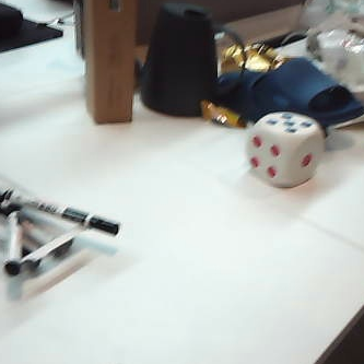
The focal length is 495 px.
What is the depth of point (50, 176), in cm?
69.1
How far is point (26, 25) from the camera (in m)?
1.257
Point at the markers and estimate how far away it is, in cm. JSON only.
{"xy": [46, 208], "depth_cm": 55.6}
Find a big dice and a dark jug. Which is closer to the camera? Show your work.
Big dice: at (285, 149), depth ≈ 67.0 cm
Dark jug: at (182, 58), depth ≈ 84.1 cm
Comparison: 67.0 < 84.1
Answer: big dice
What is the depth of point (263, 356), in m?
0.458
